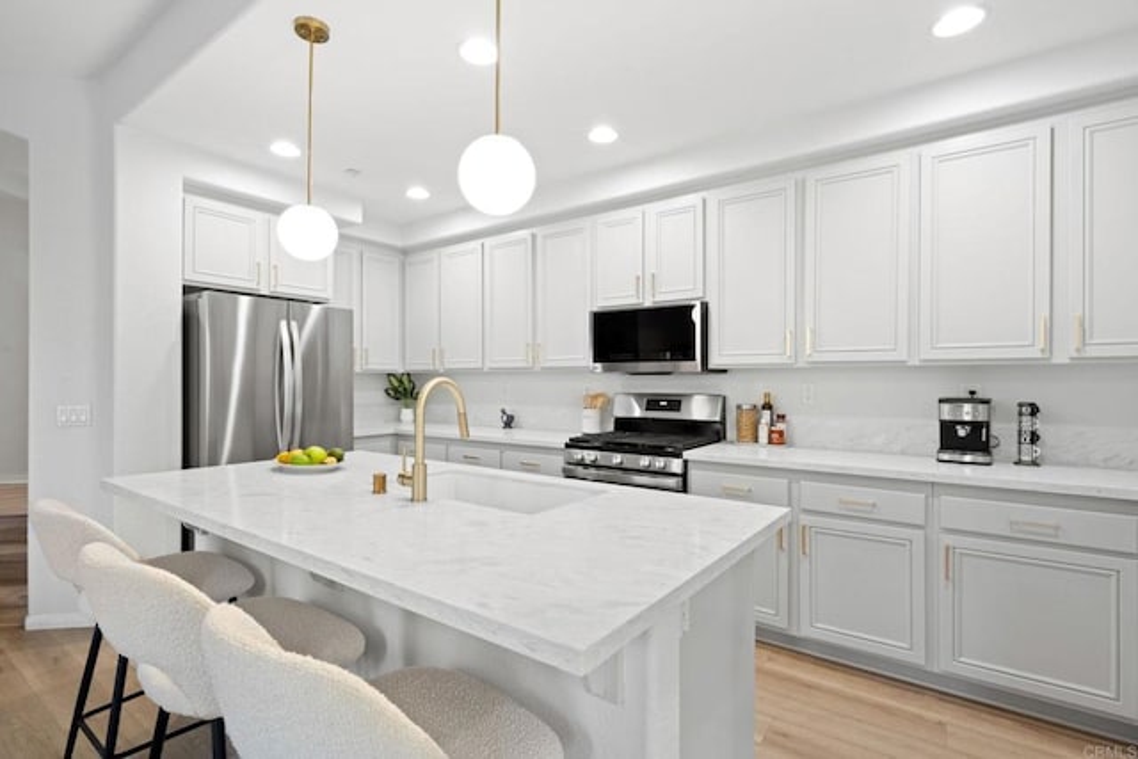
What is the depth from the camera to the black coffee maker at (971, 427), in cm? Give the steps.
Edges: (969, 389), (969, 464)
True size across the line of sight ≈ 32.6 cm
Apparent size = 464 - 389 = 75 px
Focal length ≈ 600 px
Depth = focal length · true size / apparent size = 600 · 32.6 / 75 = 260.8 cm
